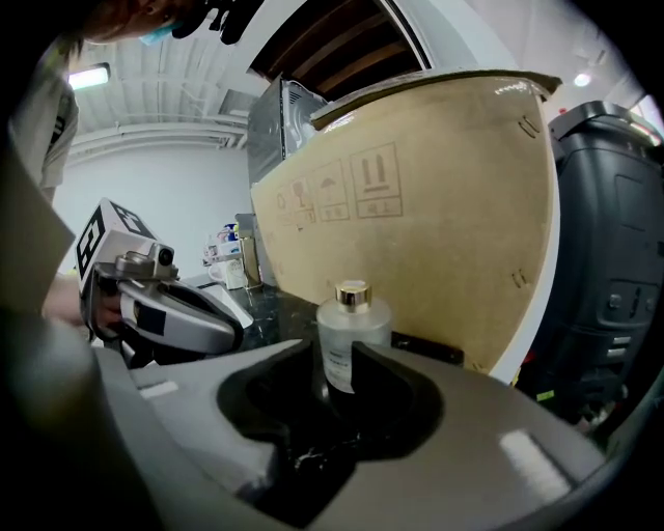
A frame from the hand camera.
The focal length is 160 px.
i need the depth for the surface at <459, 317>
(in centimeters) Approximately 13.7 cm
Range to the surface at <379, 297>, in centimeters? Approximately 19.7 cm
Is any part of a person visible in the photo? Yes, part of a person's face is visible at the upper left.
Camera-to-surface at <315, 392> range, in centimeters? Approximately 12.4 cm
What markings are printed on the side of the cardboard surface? It bears a row of outlined handling symbols, including an umbrella and a pair of upward arrows.
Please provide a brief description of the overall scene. The photo shows an indoor workspace seen through a wide-angle camera, with a gripper in the foreground positioned around a translucent bottle. A large brown cardboard box stands behind it, with a dark, hard-sided object to the right. On the left, a person is partly visible near another device bearing black-and-white markers.
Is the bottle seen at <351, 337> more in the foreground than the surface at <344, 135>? Yes
